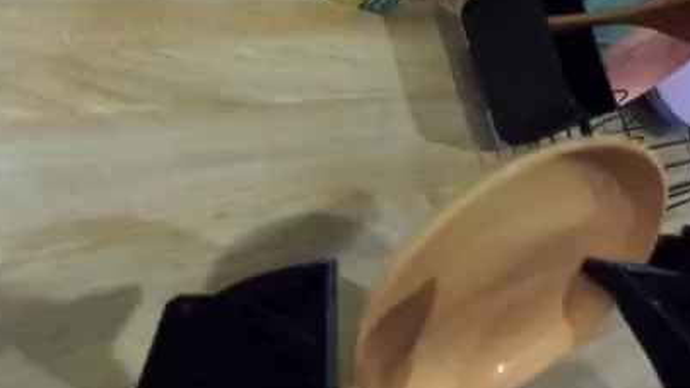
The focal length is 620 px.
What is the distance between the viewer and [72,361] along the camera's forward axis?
37.6cm

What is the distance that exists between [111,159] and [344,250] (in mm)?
190

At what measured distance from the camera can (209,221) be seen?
44.8 cm

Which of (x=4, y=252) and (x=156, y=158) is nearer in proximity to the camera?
(x=4, y=252)

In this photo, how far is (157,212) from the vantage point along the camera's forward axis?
429mm

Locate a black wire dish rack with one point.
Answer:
(685, 147)

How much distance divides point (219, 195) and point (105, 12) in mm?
152

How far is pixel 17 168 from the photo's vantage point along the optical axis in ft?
1.276

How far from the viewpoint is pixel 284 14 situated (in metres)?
0.532

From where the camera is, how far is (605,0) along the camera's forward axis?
596 mm

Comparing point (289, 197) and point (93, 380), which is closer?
point (93, 380)

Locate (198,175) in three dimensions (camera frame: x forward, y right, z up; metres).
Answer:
(0.453, -0.106, 0.013)

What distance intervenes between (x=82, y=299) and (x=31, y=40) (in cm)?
17.5

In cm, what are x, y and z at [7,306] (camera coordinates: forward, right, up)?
(36.5, -20.1, -6.7)

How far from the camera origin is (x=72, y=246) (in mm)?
394

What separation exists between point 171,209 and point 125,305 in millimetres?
74

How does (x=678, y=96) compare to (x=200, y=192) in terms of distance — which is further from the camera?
(x=678, y=96)

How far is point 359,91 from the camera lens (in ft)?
1.820
